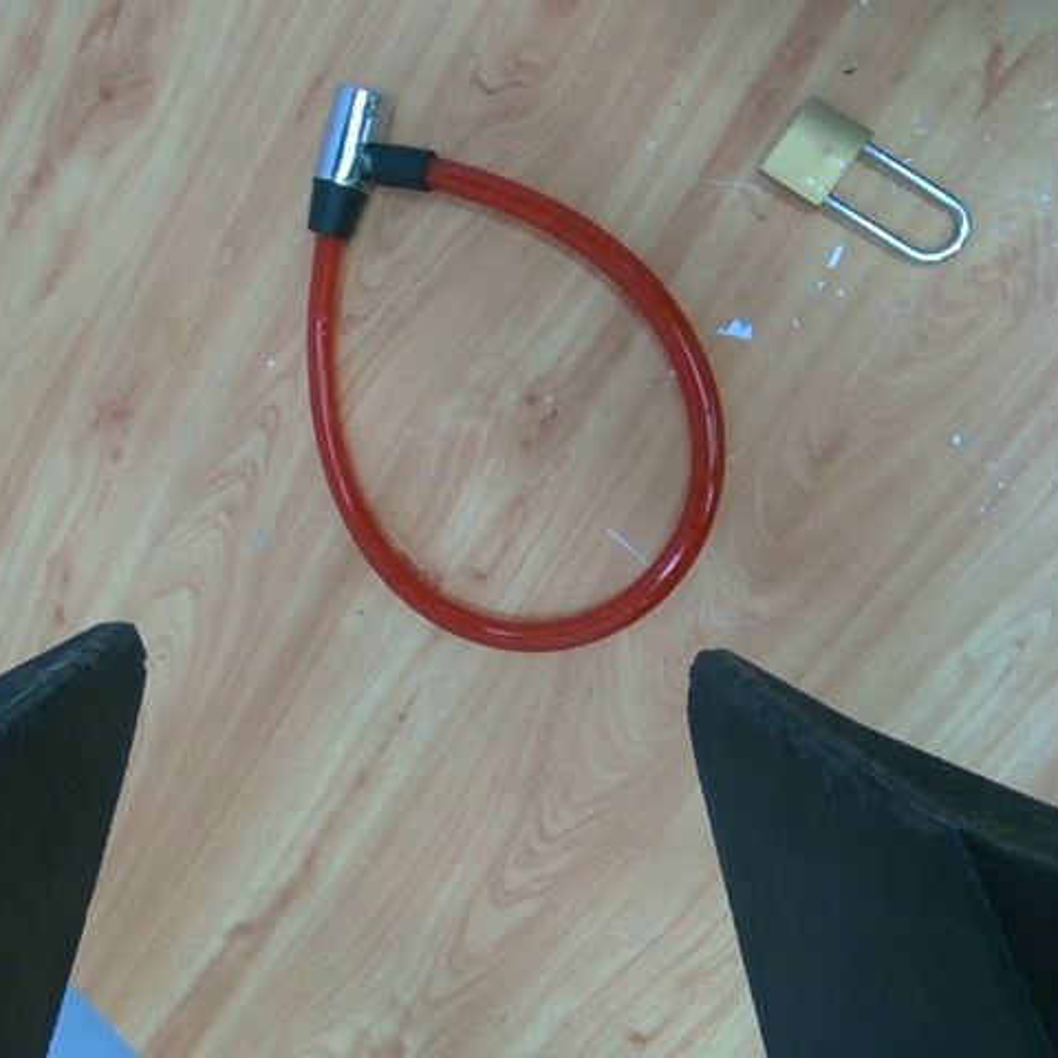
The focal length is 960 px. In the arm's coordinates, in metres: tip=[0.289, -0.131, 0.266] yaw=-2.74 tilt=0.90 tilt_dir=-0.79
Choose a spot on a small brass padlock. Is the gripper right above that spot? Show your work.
Small brass padlock: at (823, 142)
Going straight down, the gripper lands at: (683, 558)
Gap right in the picture ≈ 0.046 m
Gap up in the picture ≈ 0.150 m
Picture right, in the arm's axes = (cos(yaw), sin(yaw)) = (cos(-2.74), sin(-2.74)) = (-0.920, -0.391)
Picture up, in the arm's axes = (-sin(yaw), cos(yaw)) = (0.391, -0.920)
Move = gap right × picture right + gap up × picture up = 0.046 × (-0.920, -0.391) + 0.150 × (0.391, -0.920) = (0.016, -0.156) m
Goal = tip + move = (0.289, -0.131) + (0.016, -0.156) = (0.305, -0.287) m
Distance to move = √(0.016² + (-0.156)²) = 0.157 m
Lined up (within 0.02 m)? 0.157 ≥ 0.02, so no
